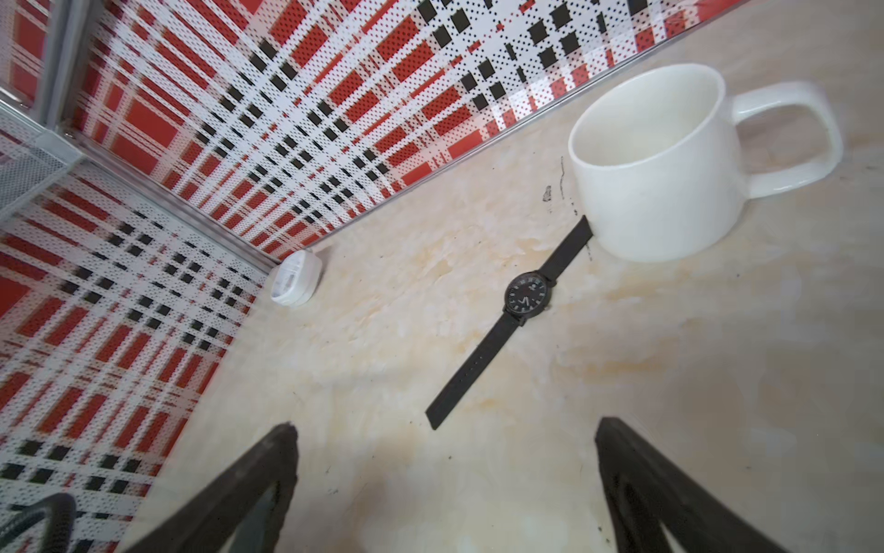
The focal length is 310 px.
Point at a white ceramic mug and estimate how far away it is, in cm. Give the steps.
Location: (664, 181)
Edges: (664, 67), (735, 222)
Apparent size = √((735 - 664)² + (222 - 67)²) = 170 px
Physical size ≈ 9.9 cm
Depth = focal length × physical size / apparent size = 310 × 9.9 / 170 = 18.1 cm
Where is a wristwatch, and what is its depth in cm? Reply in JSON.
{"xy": [529, 291], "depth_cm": 26.7}
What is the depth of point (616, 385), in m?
0.195
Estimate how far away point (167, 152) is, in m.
0.627
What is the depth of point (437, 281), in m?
0.362
